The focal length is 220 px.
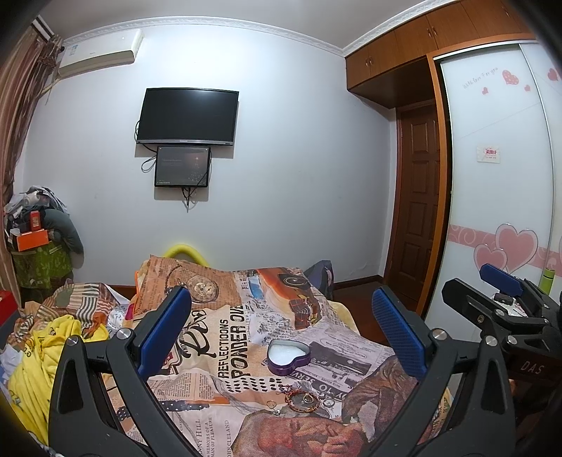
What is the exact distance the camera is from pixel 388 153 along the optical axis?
6.841 ft

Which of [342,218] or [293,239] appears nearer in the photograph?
[293,239]

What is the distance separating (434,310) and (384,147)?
172.8 cm

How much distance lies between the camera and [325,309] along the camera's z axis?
0.72 m

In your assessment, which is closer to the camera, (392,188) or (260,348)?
(260,348)

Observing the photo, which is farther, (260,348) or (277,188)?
(277,188)

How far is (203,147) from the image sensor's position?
1365 mm

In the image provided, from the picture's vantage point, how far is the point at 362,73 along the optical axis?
1.53 metres

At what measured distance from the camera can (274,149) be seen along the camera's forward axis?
1627mm

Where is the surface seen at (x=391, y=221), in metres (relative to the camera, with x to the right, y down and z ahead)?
(1.196, -0.054, 2.145)

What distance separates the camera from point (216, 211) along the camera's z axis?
1.55m

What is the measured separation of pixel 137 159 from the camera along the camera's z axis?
1.25m

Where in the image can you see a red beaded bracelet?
(301, 400)

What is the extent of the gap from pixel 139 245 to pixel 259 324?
1291 mm

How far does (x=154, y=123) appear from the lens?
1.20 meters

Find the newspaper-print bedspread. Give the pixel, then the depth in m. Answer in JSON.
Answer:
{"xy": [228, 338], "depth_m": 0.489}

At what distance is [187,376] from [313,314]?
472 mm

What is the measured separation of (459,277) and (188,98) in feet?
6.96

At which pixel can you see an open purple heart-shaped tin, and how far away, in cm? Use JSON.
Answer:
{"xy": [289, 356], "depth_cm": 42.4}

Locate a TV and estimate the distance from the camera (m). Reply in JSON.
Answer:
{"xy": [188, 118], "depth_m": 1.284}

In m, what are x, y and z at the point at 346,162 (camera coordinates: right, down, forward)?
(0.603, -0.599, 1.891)
